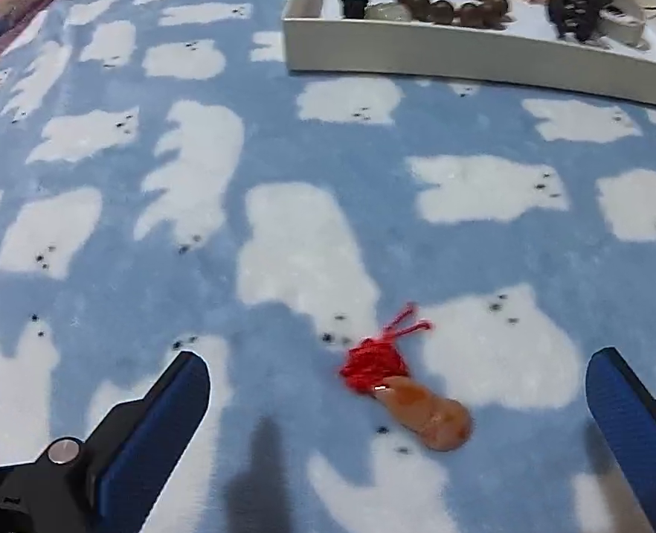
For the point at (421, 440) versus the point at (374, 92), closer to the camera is the point at (421, 440).
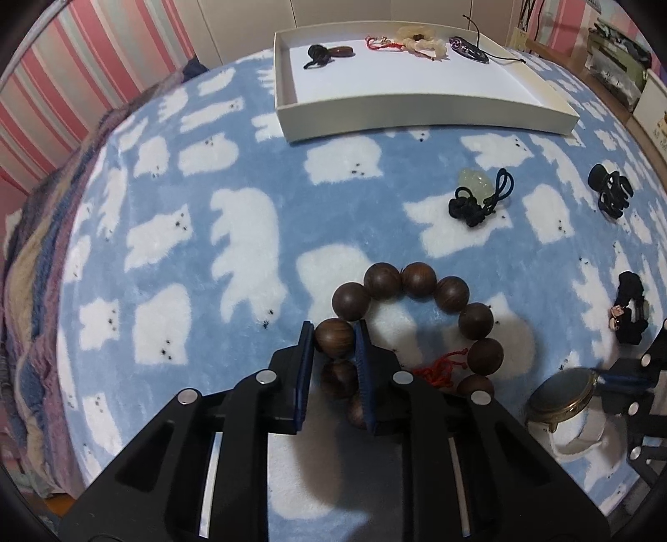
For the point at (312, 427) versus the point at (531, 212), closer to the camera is the point at (312, 427).
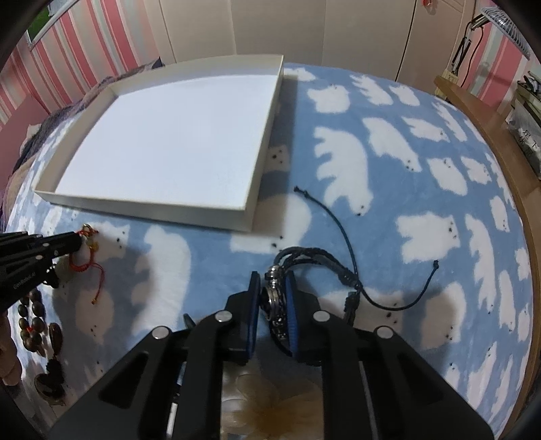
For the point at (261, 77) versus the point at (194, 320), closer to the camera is the point at (194, 320).
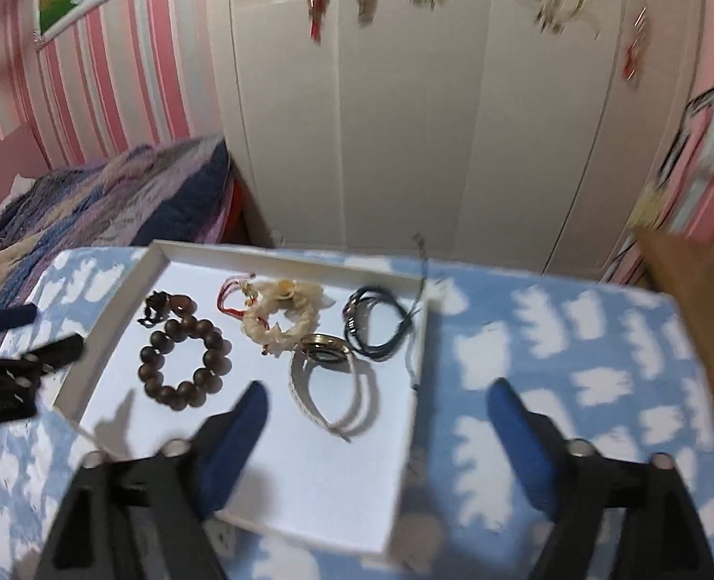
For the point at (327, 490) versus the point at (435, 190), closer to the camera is the point at (327, 490).
